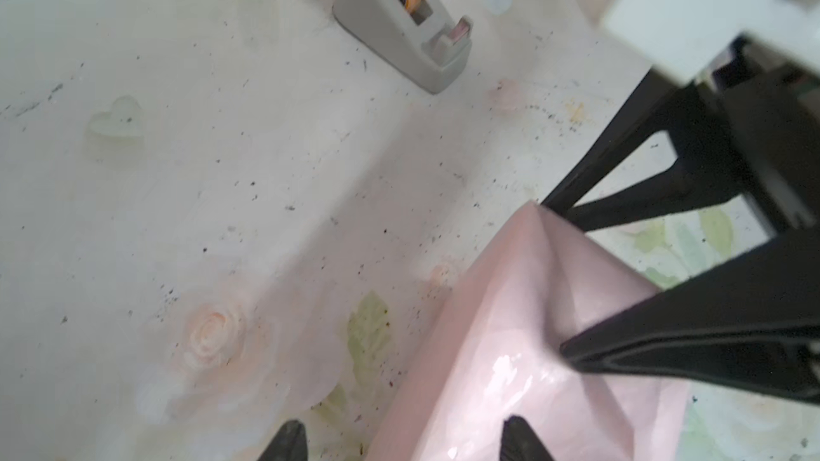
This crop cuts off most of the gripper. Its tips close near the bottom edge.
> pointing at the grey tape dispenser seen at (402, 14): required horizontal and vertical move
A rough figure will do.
Go 2 mm right and 60 mm up.
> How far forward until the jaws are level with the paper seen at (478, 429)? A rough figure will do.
30 mm or so.
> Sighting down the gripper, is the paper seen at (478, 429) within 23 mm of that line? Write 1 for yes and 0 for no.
0
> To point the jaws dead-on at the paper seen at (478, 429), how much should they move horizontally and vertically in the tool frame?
Move 24 mm right and 34 mm down.
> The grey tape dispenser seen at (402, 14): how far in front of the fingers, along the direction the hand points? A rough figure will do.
298 mm along the approach axis.
